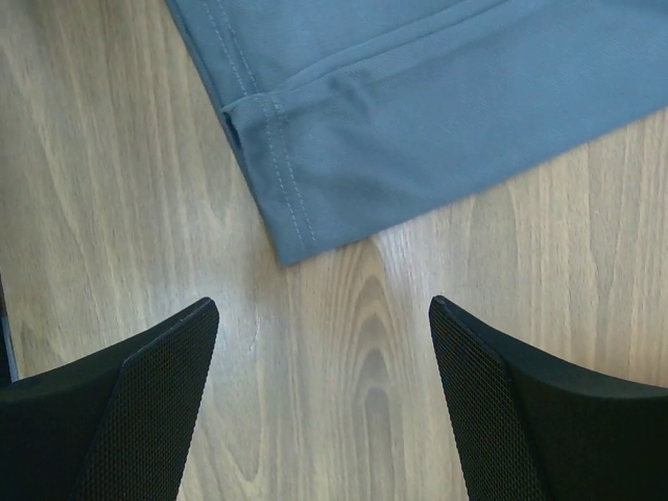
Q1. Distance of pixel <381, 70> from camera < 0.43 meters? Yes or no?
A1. yes

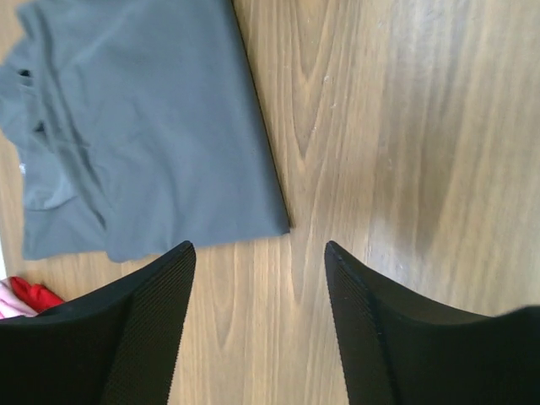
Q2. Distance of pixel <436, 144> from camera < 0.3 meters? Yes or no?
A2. yes

